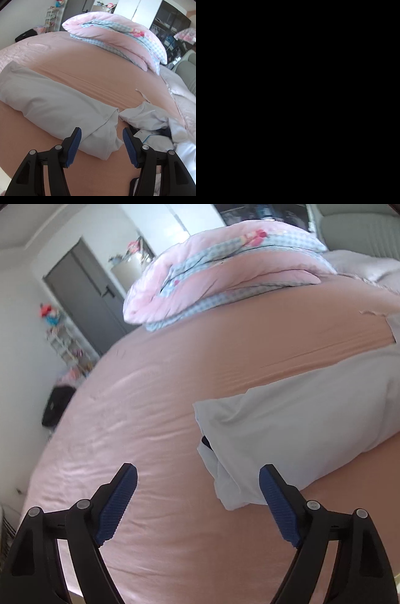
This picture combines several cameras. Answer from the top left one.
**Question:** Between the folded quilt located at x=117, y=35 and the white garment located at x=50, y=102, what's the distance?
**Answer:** 67cm

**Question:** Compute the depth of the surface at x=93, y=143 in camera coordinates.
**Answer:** 13cm

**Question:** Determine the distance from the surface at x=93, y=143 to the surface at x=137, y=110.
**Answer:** 18cm

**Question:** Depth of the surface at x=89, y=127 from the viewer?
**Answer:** 15cm

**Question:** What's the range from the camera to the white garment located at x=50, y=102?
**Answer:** 15cm

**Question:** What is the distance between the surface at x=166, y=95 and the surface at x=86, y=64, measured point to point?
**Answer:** 49cm

